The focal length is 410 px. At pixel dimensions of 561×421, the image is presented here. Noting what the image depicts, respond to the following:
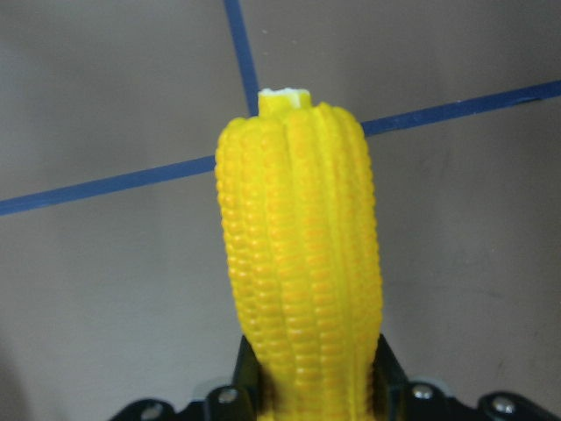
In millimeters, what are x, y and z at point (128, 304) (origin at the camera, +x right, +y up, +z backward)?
(-122, -74, -323)

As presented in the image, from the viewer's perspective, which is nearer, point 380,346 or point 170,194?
point 380,346

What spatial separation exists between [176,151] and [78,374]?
0.648ft

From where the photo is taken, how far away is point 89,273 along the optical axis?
32.2cm

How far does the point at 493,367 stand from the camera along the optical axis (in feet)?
1.033

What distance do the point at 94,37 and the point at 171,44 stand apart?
0.059 meters

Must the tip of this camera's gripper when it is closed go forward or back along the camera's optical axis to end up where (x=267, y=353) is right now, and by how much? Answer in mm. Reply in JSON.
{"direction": "back", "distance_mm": 28}

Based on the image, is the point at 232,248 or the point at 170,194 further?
the point at 170,194

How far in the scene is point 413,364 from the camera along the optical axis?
1.037 ft

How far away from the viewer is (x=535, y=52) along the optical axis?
29.5 cm

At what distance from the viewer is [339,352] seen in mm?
129

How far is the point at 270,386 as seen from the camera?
5.30 inches

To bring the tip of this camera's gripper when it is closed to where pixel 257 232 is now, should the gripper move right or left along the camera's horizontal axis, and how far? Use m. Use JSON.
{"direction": "left", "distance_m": 0.020}

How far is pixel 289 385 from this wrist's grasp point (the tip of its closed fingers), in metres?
0.029

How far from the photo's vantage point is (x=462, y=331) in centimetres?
31.3

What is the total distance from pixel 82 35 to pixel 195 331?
24.4cm

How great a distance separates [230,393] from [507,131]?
0.284m

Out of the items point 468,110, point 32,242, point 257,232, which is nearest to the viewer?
point 257,232

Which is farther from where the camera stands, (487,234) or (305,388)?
(487,234)

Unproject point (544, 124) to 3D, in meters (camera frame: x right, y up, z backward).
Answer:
(0.195, 0.065, -0.300)

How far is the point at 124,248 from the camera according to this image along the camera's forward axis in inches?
12.59

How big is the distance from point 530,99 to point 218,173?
0.881 feet

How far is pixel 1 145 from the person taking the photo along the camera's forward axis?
1.042 ft

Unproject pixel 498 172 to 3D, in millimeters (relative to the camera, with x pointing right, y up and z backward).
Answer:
(162, 30, -304)

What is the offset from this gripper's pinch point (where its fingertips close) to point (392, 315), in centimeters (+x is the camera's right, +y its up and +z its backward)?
(7.3, -2.2, -15.3)

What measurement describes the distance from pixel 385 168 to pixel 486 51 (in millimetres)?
112

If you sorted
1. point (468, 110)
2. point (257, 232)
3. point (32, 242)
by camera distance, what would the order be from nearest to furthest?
point (257, 232) → point (468, 110) → point (32, 242)
